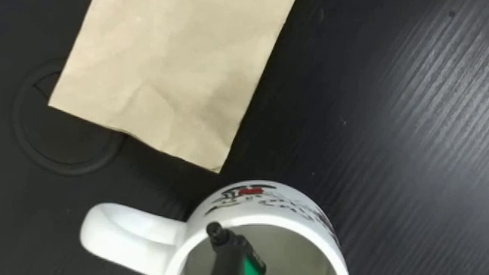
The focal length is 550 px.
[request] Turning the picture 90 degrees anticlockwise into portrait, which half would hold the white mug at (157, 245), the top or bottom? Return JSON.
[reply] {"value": "bottom"}
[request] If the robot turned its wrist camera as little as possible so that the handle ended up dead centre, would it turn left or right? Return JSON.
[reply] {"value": "left"}
